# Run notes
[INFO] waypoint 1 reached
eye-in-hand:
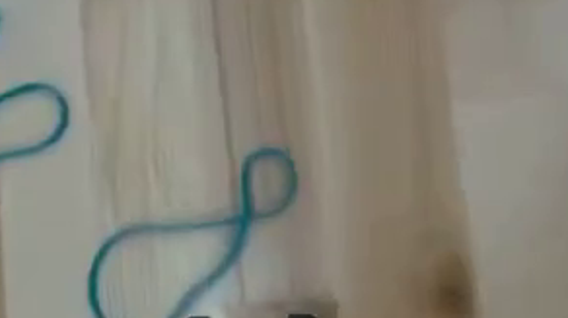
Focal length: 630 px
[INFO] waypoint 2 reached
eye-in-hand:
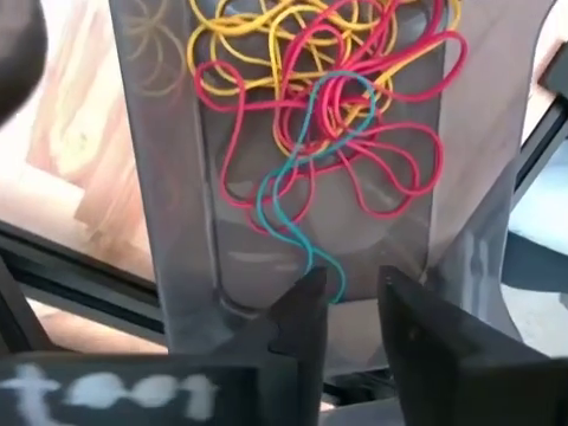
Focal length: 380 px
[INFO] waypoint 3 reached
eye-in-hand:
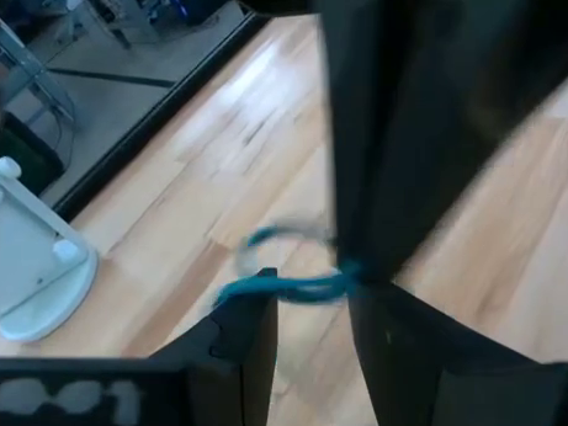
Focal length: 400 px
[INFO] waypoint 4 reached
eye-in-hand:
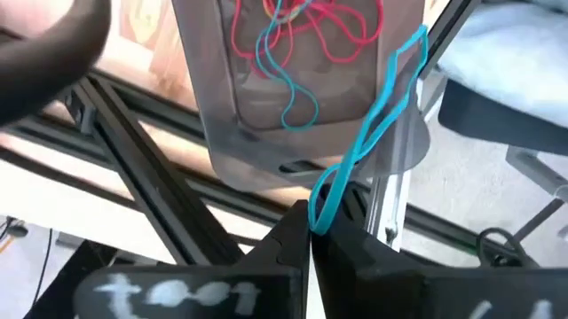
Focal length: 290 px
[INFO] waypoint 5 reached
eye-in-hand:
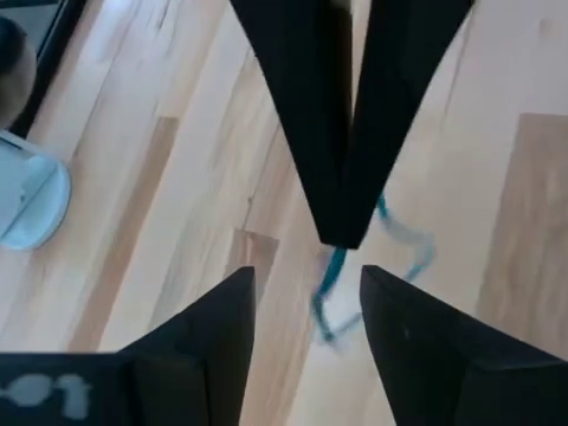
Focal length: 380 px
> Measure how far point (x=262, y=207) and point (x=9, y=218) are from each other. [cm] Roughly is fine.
About 25 centimeters
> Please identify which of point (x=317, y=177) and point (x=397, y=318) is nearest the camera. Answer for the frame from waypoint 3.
Point (x=397, y=318)
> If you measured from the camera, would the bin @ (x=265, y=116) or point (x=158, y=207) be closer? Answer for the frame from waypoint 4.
Point (x=158, y=207)
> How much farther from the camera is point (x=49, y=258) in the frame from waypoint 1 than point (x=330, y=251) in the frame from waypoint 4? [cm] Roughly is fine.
16 centimeters
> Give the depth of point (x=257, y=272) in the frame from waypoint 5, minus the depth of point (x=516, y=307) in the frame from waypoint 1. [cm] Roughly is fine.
7 centimeters
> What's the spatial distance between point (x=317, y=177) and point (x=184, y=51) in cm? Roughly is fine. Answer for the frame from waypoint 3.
About 299 centimeters
